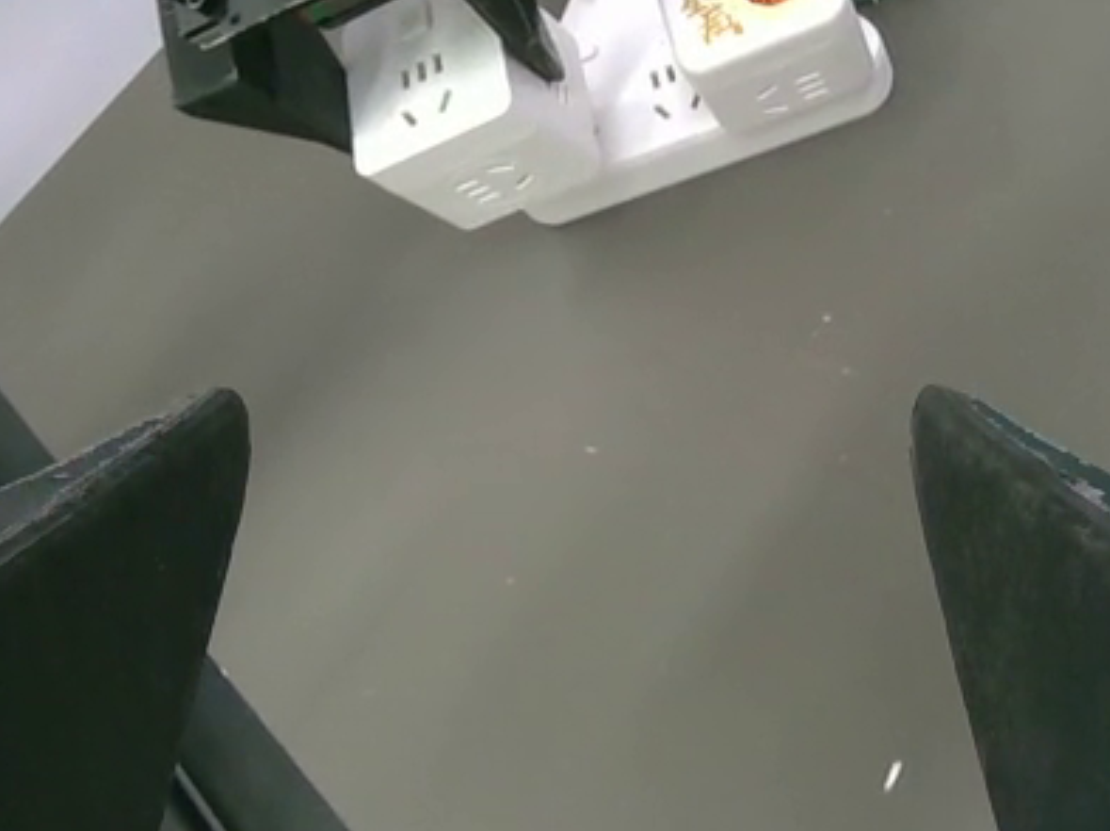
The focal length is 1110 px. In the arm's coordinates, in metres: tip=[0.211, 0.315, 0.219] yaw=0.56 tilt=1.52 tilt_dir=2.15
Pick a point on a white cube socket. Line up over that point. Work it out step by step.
White cube socket: pixel (761, 18)
Spot straight below the gripper: (883, 748)
Error right in the image: about 0.010 m (measured parallel to the ground, though from here the point appears left of the landing spot)
Error up in the image: about 0.192 m
Image right, in the arm's axes = (cos(yaw), sin(yaw)) = (cos(0.56), sin(0.56)) = (0.847, 0.531)
Image up, in the arm's axes = (-sin(yaw), cos(yaw)) = (-0.531, 0.847)
Move = error right * image right + error up * image up = 0.010 * (0.847, 0.531) + 0.192 * (-0.531, 0.847) = (-0.093, 0.168) m
New position = tip + move = (0.211, 0.315) + (-0.093, 0.168) = (0.118, 0.483) m
Length of the move = sqrt((-0.093)^2 + 0.168^2) = 0.192 m
Already lined up (within 0.02 m)? 0.192 >= 0.02, so no
